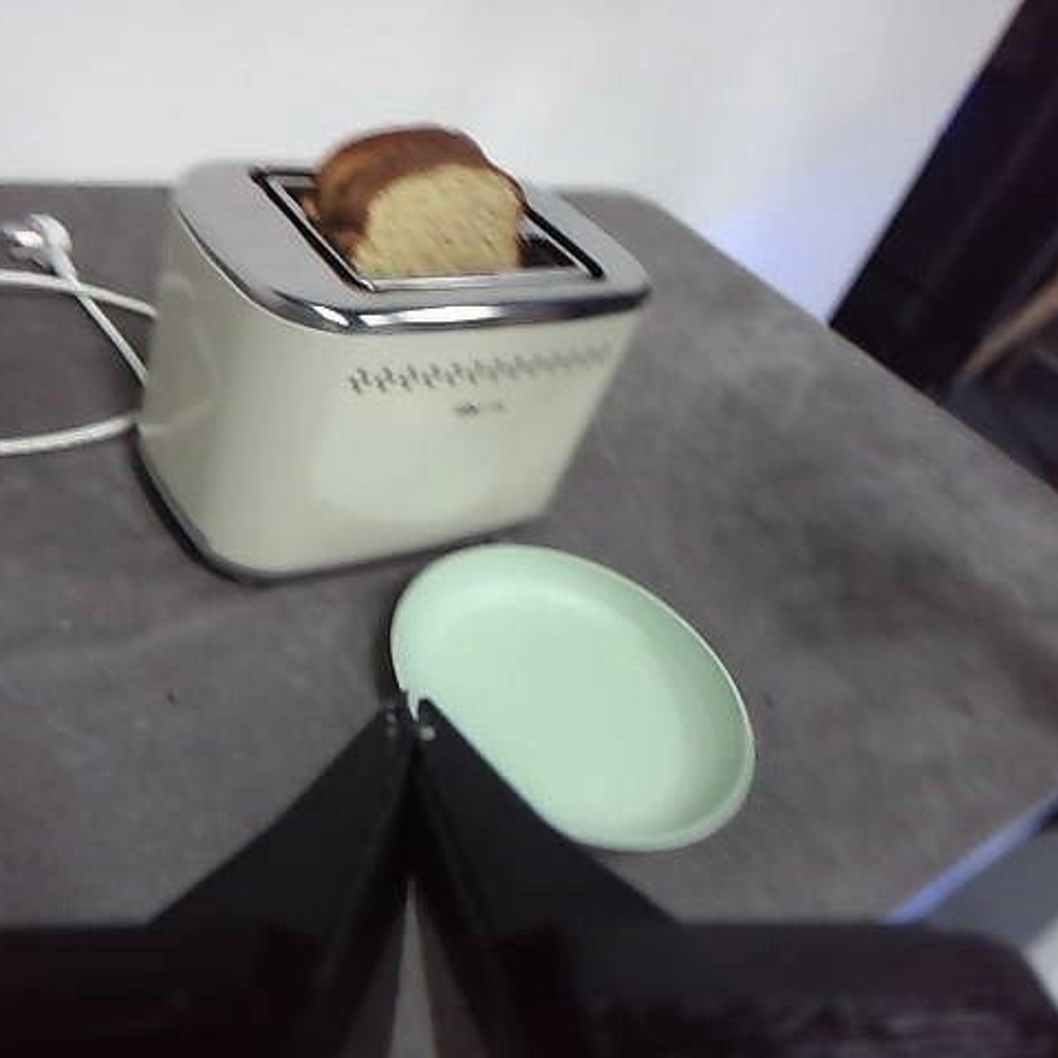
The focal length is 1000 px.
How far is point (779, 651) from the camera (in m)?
0.628
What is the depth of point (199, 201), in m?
0.477
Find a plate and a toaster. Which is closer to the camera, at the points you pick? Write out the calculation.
Plate: at (569, 697), depth: about 54.0 cm
Toaster: at (382, 389), depth: about 46.5 cm
Compare the depths: 46.5 < 54.0
Answer: toaster
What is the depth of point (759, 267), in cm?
149.9
